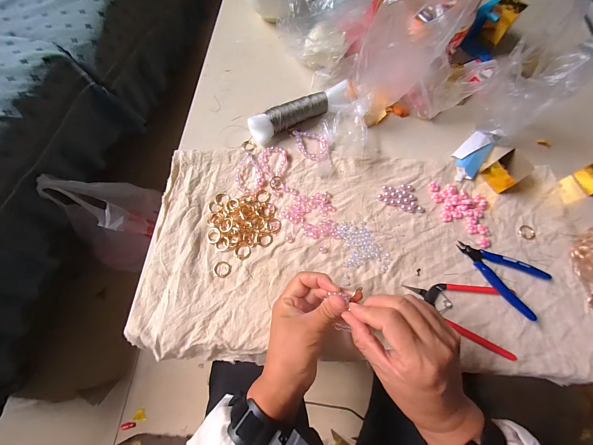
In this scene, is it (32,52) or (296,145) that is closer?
(296,145)

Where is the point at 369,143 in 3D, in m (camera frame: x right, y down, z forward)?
(0.126, -0.136, 0.453)

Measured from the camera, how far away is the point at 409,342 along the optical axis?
0.219m

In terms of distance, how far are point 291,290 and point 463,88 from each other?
402 mm

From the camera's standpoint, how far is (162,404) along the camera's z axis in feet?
2.498

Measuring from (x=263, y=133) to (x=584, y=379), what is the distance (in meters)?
0.544

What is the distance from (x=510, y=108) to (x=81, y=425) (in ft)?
4.345

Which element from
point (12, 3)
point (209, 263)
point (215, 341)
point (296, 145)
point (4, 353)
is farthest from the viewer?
point (12, 3)

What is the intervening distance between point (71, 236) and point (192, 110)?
2.066ft

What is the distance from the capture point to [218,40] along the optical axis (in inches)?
21.49

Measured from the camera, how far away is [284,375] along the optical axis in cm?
26.4

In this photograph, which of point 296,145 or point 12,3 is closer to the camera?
point 296,145

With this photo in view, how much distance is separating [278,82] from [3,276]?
779 mm

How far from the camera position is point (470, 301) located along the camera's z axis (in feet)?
1.177

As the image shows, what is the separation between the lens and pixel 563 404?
0.756 meters

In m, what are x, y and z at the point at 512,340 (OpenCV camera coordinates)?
(0.277, 0.150, 0.339)

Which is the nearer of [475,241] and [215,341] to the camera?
[215,341]

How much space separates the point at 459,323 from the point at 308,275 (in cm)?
22.0

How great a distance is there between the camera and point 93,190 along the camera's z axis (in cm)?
75.2

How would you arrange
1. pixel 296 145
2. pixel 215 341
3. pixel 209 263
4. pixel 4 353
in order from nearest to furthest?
pixel 215 341
pixel 209 263
pixel 296 145
pixel 4 353

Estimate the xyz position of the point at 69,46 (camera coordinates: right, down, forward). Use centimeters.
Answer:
(-62.9, -48.9, 73.3)

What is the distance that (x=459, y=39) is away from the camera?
47.5 centimetres

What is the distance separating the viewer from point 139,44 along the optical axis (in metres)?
0.913
